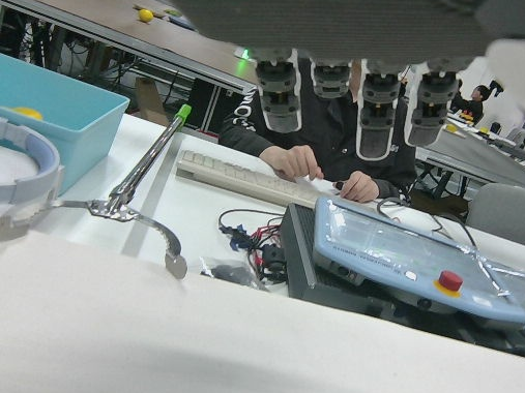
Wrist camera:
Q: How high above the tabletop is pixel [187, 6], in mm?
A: Pixel [187, 6] is 259 mm above the tabletop.
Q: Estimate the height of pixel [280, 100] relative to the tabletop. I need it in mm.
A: Measured up from the tabletop, pixel [280, 100] is at 223 mm.
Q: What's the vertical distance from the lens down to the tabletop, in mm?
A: The lens's height over the tabletop is 270 mm.
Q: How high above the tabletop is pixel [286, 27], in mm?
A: Relative to the tabletop, the height of pixel [286, 27] is 263 mm.
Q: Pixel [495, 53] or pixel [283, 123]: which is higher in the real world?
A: The one that's higher is pixel [495, 53].
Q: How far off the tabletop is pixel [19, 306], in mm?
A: Measured up from the tabletop, pixel [19, 306] is at 0 mm.
